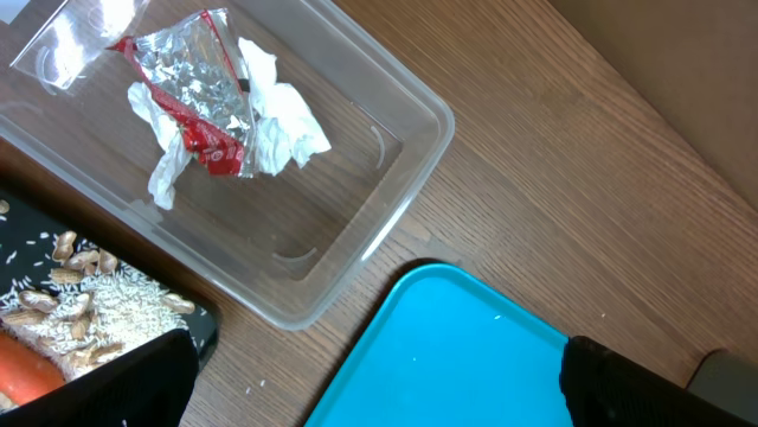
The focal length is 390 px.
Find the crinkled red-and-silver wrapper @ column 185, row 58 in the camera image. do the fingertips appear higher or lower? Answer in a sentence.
In the camera image, the fingertips appear lower than the crinkled red-and-silver wrapper @ column 185, row 58.
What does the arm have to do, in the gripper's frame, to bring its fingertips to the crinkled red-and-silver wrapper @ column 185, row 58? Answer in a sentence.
The fingertips will meet the crinkled red-and-silver wrapper @ column 185, row 58 after a gripper-frame move of 13.9cm to the left, 5.2cm up and 22.1cm forward.
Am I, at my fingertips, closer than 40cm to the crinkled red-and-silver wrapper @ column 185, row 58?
yes
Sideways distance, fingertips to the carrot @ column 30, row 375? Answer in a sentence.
I need to move sideways to line up with the carrot @ column 30, row 375, and the move is 26.1cm to the left.
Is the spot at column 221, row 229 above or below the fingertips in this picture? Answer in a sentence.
In the picture, the spot at column 221, row 229 is above the fingertips.
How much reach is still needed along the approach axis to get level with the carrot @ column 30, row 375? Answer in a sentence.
Looking down the gripper's axis, the fingertips are behind the carrot @ column 30, row 375 by 13.1cm.
